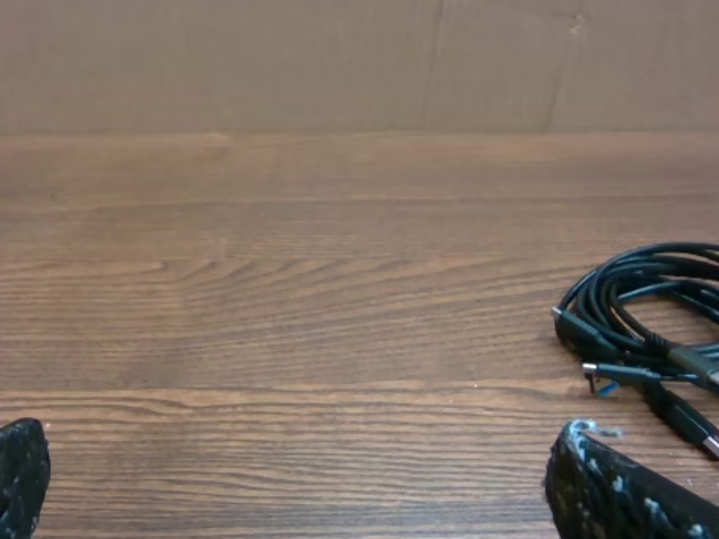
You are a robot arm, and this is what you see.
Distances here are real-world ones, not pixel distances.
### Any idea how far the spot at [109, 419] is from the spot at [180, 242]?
16.9 cm

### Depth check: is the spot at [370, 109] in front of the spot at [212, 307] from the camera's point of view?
no

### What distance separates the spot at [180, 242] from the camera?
39.1 cm

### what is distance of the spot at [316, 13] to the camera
52.1 cm

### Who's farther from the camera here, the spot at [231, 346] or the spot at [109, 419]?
the spot at [231, 346]

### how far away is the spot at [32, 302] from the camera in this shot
32.2 cm

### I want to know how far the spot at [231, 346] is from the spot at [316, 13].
37.8 cm

